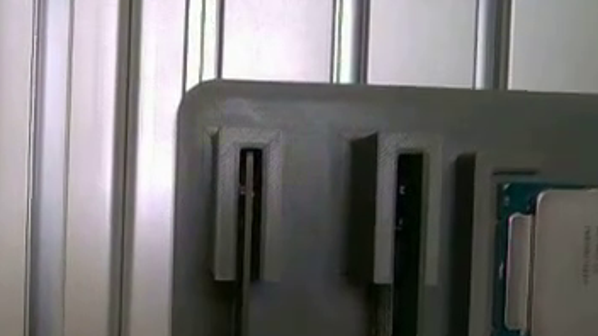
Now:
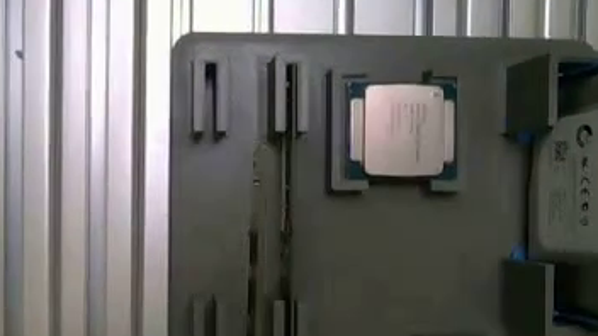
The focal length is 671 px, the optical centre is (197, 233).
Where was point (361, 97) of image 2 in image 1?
[527, 212]
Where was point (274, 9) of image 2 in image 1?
[367, 43]
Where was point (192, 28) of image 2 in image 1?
[221, 69]
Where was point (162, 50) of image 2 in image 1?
[165, 111]
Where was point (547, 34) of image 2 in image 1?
out of view
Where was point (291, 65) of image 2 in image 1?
[407, 157]
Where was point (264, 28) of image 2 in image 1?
[347, 76]
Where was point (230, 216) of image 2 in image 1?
out of view
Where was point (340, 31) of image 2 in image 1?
[481, 85]
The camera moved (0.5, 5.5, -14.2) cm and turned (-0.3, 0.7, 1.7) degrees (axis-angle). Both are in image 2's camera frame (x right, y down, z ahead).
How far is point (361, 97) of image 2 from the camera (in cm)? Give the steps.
In image 1: (527, 212)
Lens distortion: small
Without the rotation = (527, 212) rotated by (0.3, -0.7, -1.7) degrees = (516, 199)
Shift in x = 516 − 361 = 155 px
Pixels from centre = 516 − 197 = 319 px
Depth = (focal length × move right − pixels from centre × move ahead) / shift = (671 × 0.5 − 319 × (-14.2)) / 155 = (335.5 − (-4529.8)) / 155 = 4865.3 / 155 = 31.4 cm
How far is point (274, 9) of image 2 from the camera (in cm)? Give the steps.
In image 1: (367, 43)
Lens distortion: small
Without the rotation = (367, 43) rotated by (0.3, -0.7, -1.7) degrees = (353, 35)
Shift in x = 353 − 274 = 79 px
Pixels from centre = 353 − 197 = 156 px
Depth = (focal length × move right − pixels from centre × move ahead) / shift = (671 × 0.5 − 156 × (-14.2)) / 79 = (335.5 − (-2215.2)) / 79 = 2550.7 / 79 = 32.3 cm
